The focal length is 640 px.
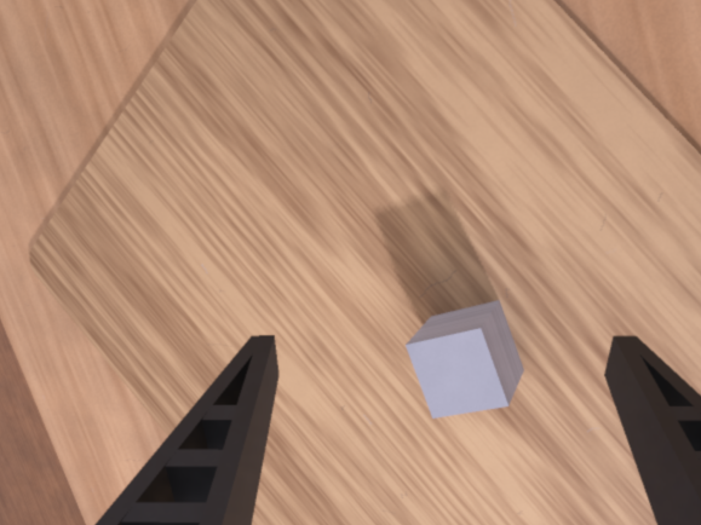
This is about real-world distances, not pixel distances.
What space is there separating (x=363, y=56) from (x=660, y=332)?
120 mm

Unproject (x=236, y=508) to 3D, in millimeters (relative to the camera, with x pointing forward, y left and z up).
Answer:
(96, 16, -36)

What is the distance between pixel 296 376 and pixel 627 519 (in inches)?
4.74

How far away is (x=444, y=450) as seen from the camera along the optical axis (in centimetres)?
22.2

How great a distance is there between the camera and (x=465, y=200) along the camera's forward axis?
0.636 ft

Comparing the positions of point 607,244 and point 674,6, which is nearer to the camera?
point 674,6

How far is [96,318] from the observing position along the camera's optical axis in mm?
277

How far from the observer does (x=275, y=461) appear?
0.840 ft

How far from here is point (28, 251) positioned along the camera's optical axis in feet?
0.940

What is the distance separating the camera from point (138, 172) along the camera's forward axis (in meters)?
0.245

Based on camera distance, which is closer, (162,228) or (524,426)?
(524,426)

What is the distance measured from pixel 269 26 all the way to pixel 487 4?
0.234ft

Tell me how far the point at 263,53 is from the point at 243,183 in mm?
45

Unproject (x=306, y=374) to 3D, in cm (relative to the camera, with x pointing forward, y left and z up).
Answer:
(23.8, 1.6, -4.1)

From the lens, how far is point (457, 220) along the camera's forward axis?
197 millimetres

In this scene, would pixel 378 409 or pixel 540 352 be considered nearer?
pixel 540 352

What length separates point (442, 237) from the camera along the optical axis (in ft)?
0.658
